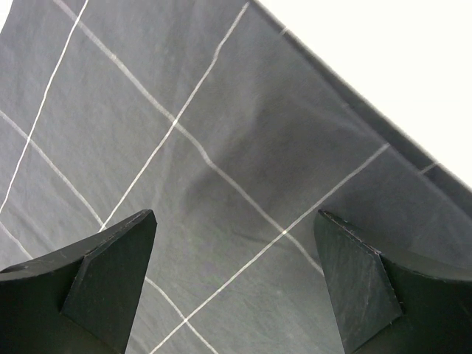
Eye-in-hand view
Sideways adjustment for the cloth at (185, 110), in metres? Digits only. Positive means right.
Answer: -0.03
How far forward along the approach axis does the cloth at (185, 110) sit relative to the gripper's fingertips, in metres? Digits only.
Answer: 0.05
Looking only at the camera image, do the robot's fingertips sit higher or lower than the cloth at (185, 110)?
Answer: lower
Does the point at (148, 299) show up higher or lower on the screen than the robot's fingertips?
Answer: lower
